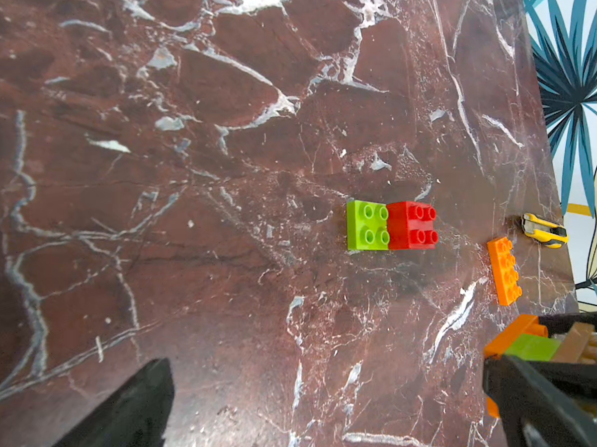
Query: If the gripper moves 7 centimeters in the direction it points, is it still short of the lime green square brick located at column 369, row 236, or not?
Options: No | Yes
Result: Yes
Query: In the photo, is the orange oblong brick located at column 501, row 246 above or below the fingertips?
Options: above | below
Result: above
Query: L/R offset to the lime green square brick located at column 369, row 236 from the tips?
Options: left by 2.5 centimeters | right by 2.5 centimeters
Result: right by 2.5 centimeters
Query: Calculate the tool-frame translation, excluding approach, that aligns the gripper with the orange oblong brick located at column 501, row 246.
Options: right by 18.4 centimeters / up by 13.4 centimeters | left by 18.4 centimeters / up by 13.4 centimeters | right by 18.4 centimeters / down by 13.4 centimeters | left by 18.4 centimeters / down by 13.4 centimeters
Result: right by 18.4 centimeters / down by 13.4 centimeters
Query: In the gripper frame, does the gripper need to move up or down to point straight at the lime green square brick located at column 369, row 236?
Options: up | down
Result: down
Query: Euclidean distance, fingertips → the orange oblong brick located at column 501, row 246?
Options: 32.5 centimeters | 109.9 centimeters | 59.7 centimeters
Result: 32.5 centimeters
